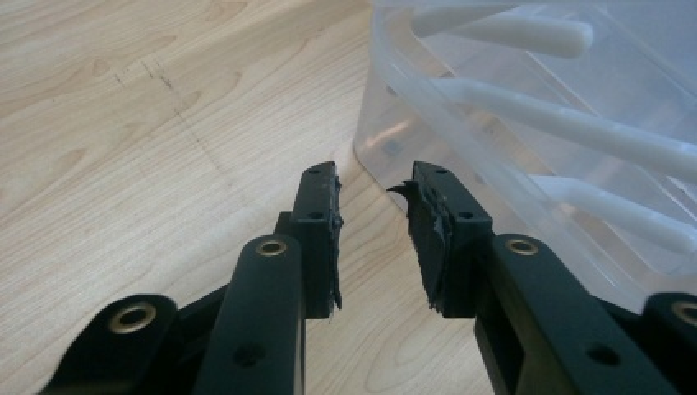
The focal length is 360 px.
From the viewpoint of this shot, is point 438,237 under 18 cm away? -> Yes
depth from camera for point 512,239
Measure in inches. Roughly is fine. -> 3 in
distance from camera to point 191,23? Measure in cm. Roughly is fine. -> 28 cm
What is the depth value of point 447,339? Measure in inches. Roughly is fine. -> 8 in
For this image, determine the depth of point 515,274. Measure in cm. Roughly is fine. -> 7 cm
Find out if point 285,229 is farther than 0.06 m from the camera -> Yes
